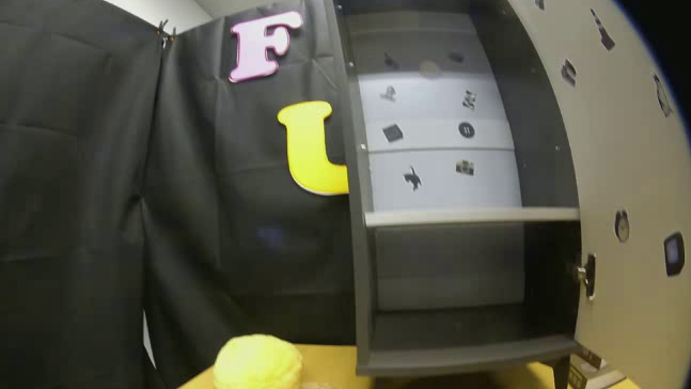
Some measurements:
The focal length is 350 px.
depth of the cabinet located at 459,190
Give it in centimetres. Answer: 75.8 cm.
Determine whether the surface at 562,227 is positioned at a distance of less than 100 cm from the camera. Answer: Yes.
What is the distance between the camera and the surface at 250,366? Give it in centimetres. Answer: 51.1 cm.
How much distance separates the camera from the surface at 359,45? Give it in centimetres. Answer: 81.6 cm.
Estimate how far from the lens the surface at 277,224 is. Give it in centimetres. Answer: 98.1 cm.
Which is the closer of the two, the surface at 493,289 or the surface at 532,337? Answer: The surface at 532,337.
Estimate the camera's range to the surface at 25,198. Give it in centimetres. Answer: 66.4 cm.
